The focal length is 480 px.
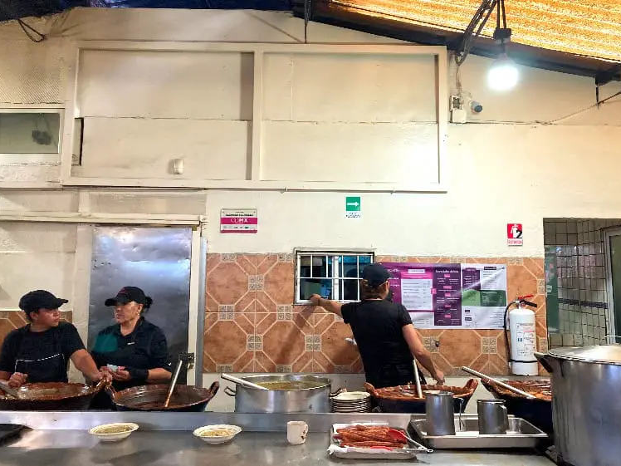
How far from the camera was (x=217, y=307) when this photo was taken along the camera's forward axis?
3648 mm

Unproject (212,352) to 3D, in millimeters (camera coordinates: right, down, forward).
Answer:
(-742, 909, 3614)

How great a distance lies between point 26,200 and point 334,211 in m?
2.43

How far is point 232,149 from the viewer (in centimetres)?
378

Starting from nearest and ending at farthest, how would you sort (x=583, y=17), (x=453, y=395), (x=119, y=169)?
(x=453, y=395) < (x=583, y=17) < (x=119, y=169)

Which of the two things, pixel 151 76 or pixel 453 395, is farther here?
pixel 151 76

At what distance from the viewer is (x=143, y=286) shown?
3652 mm

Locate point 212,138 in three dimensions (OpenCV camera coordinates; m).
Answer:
(-0.78, -0.76, 3.80)

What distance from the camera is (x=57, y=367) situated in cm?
292

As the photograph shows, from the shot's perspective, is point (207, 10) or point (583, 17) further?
point (207, 10)

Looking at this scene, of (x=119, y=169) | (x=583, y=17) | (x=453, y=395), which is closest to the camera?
(x=453, y=395)

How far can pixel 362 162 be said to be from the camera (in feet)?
12.4

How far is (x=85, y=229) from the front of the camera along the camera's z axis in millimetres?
3704

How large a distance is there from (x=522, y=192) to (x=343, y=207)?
4.74 ft

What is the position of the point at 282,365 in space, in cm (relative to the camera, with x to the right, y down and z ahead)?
(-21, 101, 360)

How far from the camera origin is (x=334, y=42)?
386cm

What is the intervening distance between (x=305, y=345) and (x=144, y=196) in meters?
1.72

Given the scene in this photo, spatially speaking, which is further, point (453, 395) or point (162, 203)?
point (162, 203)

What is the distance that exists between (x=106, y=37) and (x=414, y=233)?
2948mm

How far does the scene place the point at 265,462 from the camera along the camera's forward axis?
159 centimetres

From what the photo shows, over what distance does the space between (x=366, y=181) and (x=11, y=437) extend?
110 inches

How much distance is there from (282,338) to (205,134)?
1.72 m

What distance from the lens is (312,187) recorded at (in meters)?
3.71
